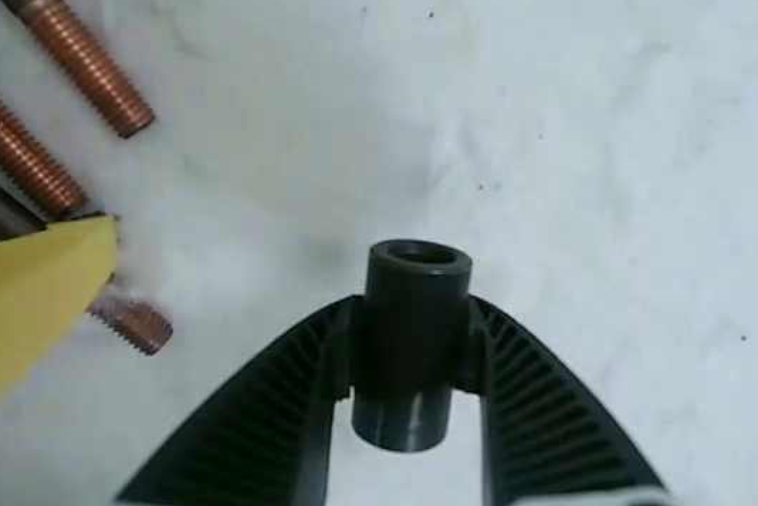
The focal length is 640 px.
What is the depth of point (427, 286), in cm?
11.7
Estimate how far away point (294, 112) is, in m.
0.142
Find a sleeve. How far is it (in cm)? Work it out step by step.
Position in the image: (412, 365)
Endpoints: (410, 240), (410, 452)
Apparent span = 452 − 240 = 212 px
Physical span ≈ 4.2 cm
Distance = focal length × physical span ÷ apparent span = 640 × 4.2 ÷ 212 = 12.7 cm
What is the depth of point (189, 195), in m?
0.147
